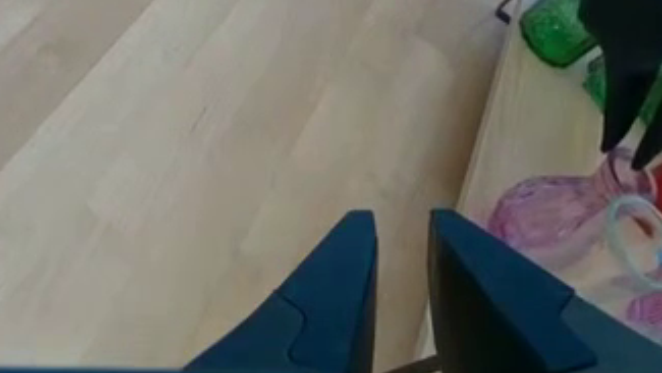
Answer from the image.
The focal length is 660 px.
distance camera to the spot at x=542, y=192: 40.8 cm
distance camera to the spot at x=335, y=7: 54.5 cm
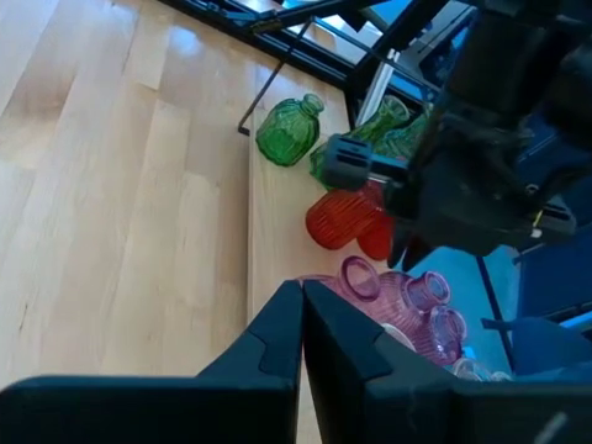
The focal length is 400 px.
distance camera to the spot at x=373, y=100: 69.8 cm
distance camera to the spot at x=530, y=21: 22.7 cm
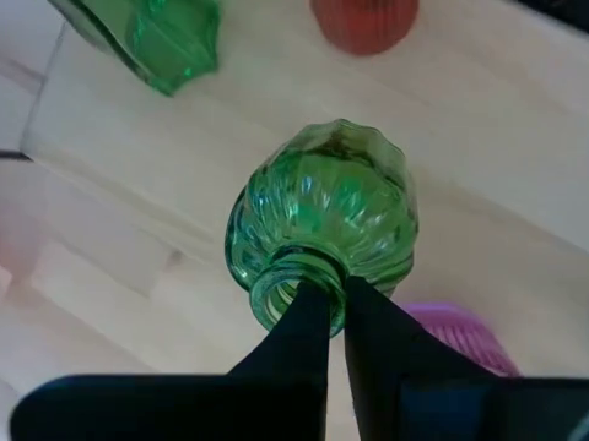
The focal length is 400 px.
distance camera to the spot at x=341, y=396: 27.6 cm
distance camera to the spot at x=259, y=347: 6.7 cm
